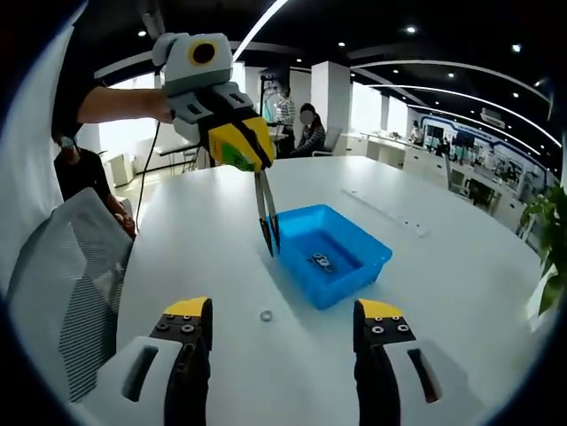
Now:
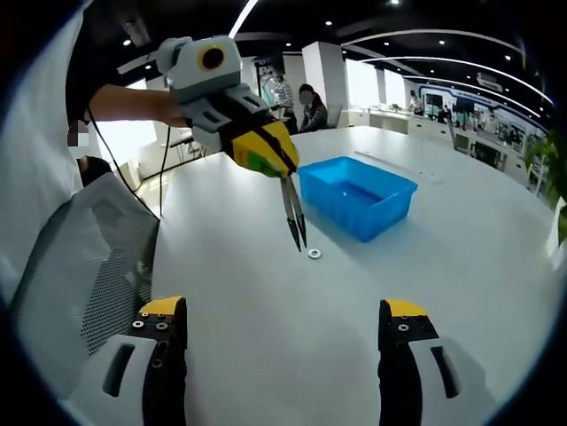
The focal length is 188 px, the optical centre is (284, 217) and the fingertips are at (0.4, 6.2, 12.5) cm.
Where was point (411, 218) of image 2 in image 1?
[381, 283]
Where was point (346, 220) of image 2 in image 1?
[306, 284]
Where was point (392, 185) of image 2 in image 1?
[365, 248]
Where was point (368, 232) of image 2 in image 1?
[325, 303]
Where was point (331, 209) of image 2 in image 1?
[294, 266]
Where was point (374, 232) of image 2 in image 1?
[333, 300]
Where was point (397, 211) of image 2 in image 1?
[363, 280]
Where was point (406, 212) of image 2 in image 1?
[374, 278]
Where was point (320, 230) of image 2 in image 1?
[277, 287]
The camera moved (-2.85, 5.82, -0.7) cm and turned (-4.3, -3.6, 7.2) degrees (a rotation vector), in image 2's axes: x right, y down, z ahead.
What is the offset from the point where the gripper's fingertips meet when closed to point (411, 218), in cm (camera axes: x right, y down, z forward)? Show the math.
Same point in image 1: (381, 283)
Lens distortion: too large to triangulate
Depth ~ 23.9 cm
Right of the camera ~ 19.4 cm
Down from the camera ~ 0.3 cm
Offset = (right, down, depth) - fingertips = (19.4, 0.3, 23.9) - (0.4, 6.2, 12.5) = (19.0, -5.9, 11.4) cm
Would the fingertips close on that exact spot? no
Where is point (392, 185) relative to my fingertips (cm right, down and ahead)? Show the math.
Same point in image 1: (365, 248)
Lens distortion: too large to triangulate
Depth ~ 26.3 cm
Right of the camera ~ 17.2 cm
Down from the camera ~ -5.0 cm
Offset = (right, down, depth) - fingertips = (17.2, -5.0, 26.3) - (0.4, 6.2, 12.5) = (16.8, -11.2, 13.8) cm
Would the fingertips close on that exact spot? no
